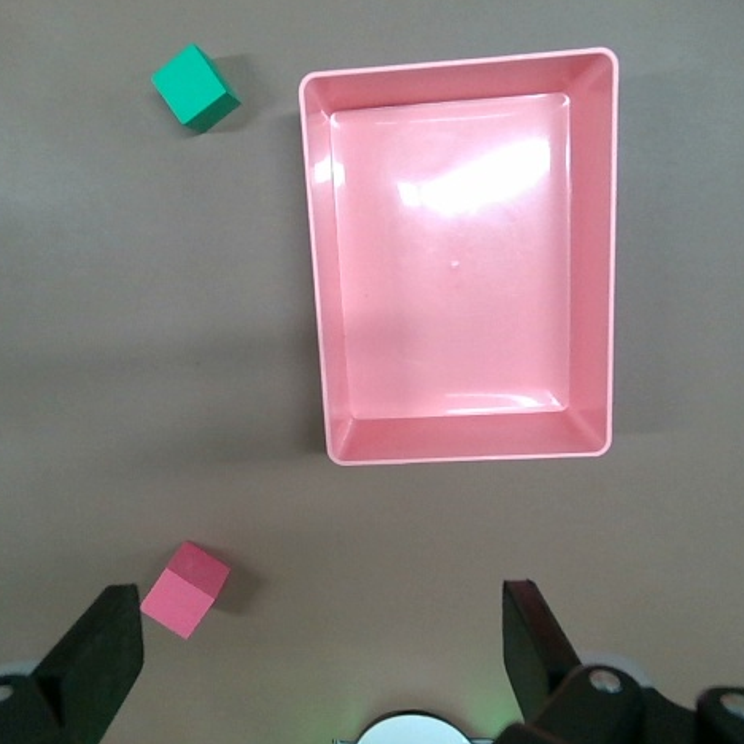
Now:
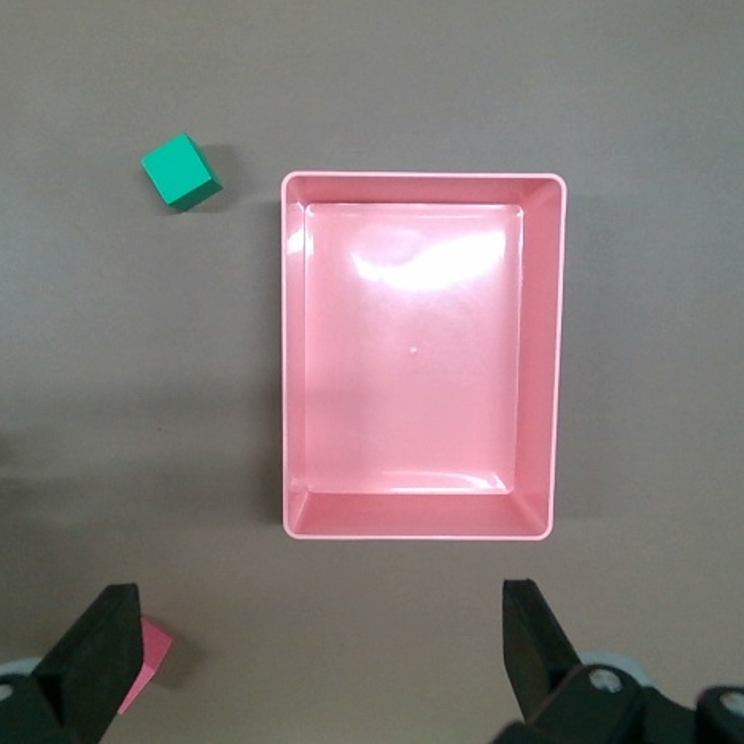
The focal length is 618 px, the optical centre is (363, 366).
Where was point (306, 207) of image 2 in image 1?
[330, 116]
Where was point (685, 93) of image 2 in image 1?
out of view
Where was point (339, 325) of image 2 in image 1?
[374, 242]
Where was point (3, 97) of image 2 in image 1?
[4, 24]
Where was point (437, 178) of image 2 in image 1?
[471, 67]
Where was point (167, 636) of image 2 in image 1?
[225, 566]
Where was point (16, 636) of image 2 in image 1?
[83, 569]
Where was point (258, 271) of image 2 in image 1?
[284, 190]
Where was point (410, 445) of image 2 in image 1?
[457, 365]
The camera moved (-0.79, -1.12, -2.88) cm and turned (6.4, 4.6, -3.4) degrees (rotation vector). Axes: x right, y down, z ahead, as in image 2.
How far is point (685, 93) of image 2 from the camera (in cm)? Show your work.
Match in image 1: out of view, so can't triangulate
Depth by eye ≈ 60.2 cm
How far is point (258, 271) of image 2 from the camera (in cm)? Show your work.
Match in image 1: (284, 190)
Lens distortion: small
Corrected for the turn = (284, 190) rotated by (-6.4, -4.6, 3.4) degrees = (244, 255)
Disparity in y = 255 − 271 = -16 px
Pixels from centre = 255 − 366 = -111 px
Depth = (focal length × move down − pixels from centre × move ahead) / disparity = (618 × (-1.12) − (-111) × (-2.88)) / (-16) = (-692.16 − 319.68) / (-16) = -1011.84 / (-16) = 63.2 cm
